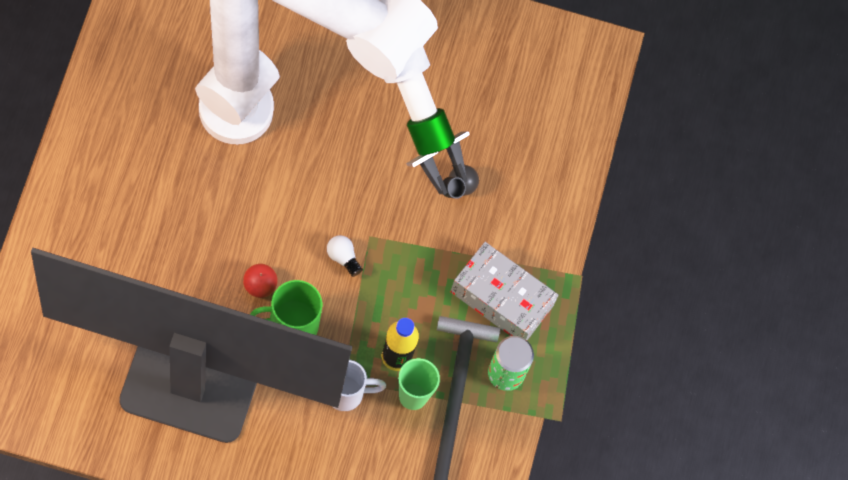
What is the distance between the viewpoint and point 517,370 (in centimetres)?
392.7

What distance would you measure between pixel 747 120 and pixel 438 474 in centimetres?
161.9

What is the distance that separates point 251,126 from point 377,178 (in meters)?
0.248

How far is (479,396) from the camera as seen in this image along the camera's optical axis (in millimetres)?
4030

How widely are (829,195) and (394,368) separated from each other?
5.101ft

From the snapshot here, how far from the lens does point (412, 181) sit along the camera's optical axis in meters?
4.160

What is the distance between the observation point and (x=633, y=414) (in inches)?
195.12

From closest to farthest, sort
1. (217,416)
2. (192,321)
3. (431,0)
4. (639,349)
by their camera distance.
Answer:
(192,321) → (217,416) → (431,0) → (639,349)

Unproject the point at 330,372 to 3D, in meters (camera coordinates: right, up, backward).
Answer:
(-0.152, -0.215, -3.684)

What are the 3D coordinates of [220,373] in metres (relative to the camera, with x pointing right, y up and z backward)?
(-0.357, -0.234, -3.988)

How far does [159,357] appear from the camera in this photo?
3.988 metres

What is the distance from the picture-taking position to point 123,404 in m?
3.952

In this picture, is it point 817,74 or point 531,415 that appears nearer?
point 531,415

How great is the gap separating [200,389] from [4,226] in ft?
4.043

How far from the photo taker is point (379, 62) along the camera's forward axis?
3.697 m

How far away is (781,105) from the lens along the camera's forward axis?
525.1 centimetres

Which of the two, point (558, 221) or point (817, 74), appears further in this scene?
point (817, 74)
